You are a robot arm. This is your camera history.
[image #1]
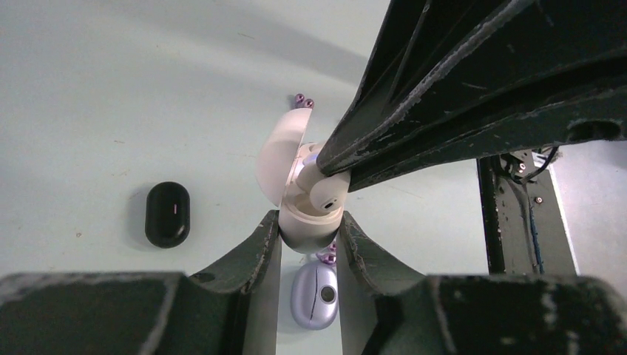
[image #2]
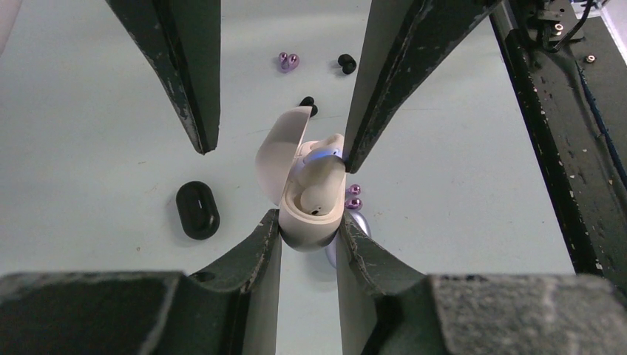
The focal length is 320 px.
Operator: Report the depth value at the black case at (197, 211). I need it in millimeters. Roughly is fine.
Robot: 336 mm
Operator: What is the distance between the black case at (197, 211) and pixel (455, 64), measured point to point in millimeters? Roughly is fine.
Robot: 367 mm
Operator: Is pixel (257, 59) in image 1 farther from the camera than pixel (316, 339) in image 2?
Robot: Yes
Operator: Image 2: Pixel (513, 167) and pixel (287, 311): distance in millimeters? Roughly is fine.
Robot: 295 mm
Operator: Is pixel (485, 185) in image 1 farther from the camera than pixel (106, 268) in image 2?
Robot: Yes
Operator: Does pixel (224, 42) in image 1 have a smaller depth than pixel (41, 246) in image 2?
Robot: No
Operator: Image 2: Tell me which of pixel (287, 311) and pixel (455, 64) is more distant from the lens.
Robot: Pixel (455, 64)
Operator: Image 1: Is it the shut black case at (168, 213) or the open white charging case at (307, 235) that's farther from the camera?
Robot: The shut black case
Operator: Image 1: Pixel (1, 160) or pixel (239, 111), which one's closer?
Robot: Pixel (1, 160)
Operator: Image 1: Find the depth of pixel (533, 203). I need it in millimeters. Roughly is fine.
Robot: 475 mm
